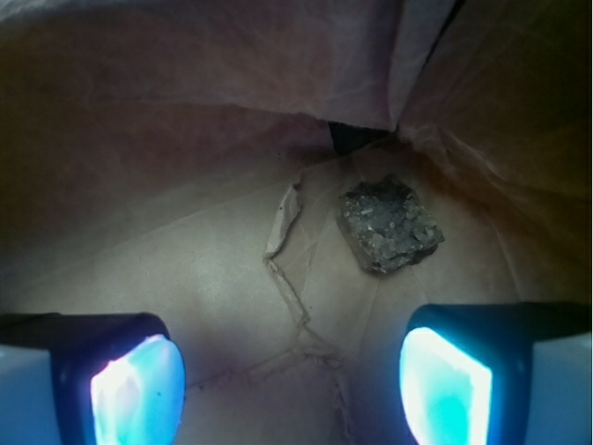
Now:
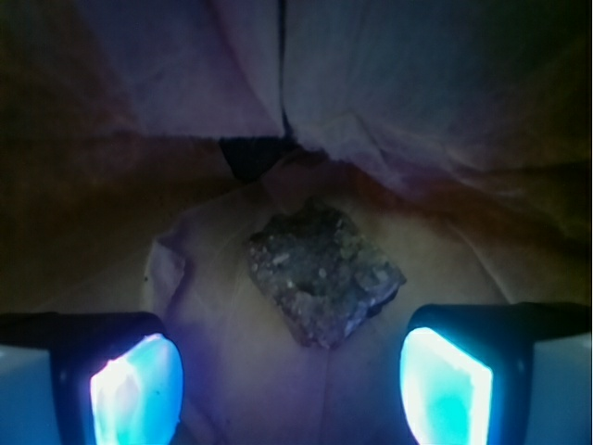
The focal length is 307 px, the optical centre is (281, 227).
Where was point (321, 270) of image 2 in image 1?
[392, 223]
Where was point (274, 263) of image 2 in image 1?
[362, 213]
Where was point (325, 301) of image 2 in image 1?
[391, 242]
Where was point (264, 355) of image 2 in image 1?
[337, 272]
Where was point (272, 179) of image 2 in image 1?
[362, 155]
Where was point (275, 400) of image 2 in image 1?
[340, 301]
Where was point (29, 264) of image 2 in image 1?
[189, 186]
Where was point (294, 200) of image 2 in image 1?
[375, 174]
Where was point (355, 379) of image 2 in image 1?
[393, 300]
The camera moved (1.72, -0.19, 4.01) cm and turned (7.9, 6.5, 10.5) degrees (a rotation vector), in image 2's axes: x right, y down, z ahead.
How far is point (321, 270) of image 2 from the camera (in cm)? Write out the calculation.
Same point in image 1: (392, 223)
Lens distortion: small
Without the rotation = (392, 223) rotated by (-7.9, -6.5, -10.5) degrees = (356, 248)
Disparity in x = 356 - 321 = 35 px
Pixels from centre = 356 - 281 = 75 px
Depth = (focal length × move right - pixels from centre × move ahead) / disparity = (307 × 1.72 - 75 × 4.01) / 35 = (528.04 - 300.75) / 35 = 227.29 / 35 = 6.5 cm
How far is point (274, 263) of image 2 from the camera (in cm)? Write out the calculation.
Same point in image 1: (362, 213)
Lens distortion: small
Without the rotation = (362, 213) rotated by (-7.9, -6.5, -10.5) degrees = (326, 244)
Disparity in x = 326 - 274 = 52 px
Pixels from centre = 326 - 281 = 45 px
Depth = (focal length × move right - pixels from centre × move ahead) / disparity = (307 × 1.72 - 45 × 4.01) / 52 = (528.04 - 180.45) / 52 = 347.59 / 52 = 6.7 cm
